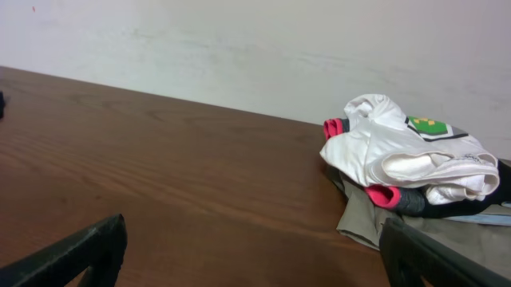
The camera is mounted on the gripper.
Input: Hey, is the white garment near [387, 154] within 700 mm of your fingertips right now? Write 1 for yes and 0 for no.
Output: 1
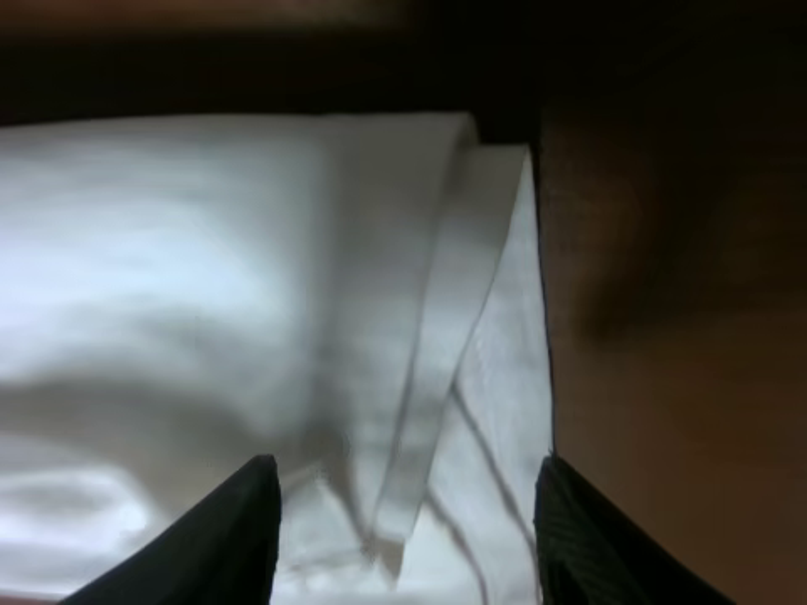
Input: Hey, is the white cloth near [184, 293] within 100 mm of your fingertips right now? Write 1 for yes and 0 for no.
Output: 1
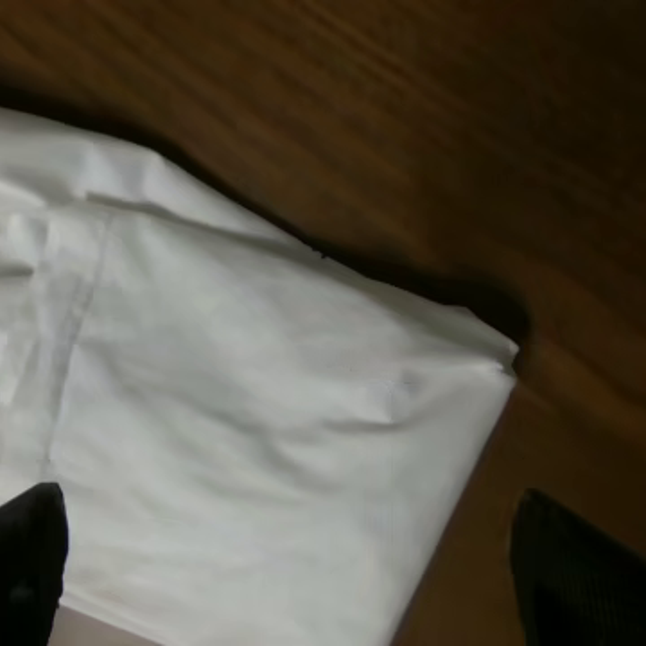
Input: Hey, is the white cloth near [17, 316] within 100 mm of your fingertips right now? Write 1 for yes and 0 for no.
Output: 0
